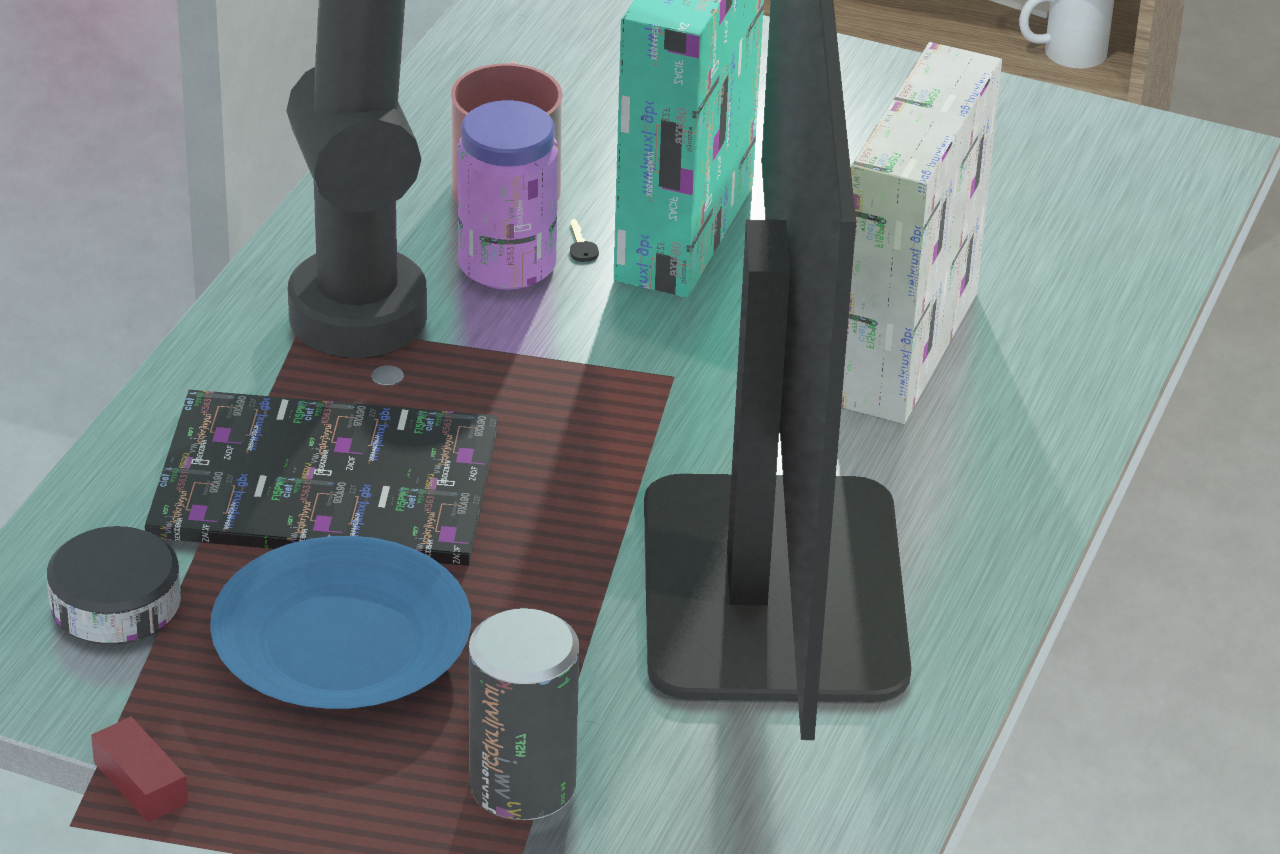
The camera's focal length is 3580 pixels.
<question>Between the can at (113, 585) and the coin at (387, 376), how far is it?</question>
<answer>About 0.31 meters</answer>
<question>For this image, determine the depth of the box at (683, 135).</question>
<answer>About 2.54 meters</answer>
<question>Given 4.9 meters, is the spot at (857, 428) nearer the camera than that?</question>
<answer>Yes</answer>
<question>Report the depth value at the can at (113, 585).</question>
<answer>About 2.31 meters</answer>
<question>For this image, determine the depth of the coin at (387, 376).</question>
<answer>About 2.54 meters</answer>
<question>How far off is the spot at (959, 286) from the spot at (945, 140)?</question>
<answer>About 0.17 meters</answer>
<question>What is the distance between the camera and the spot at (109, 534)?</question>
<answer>About 2.35 meters</answer>
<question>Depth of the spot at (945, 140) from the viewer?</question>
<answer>About 2.43 meters</answer>
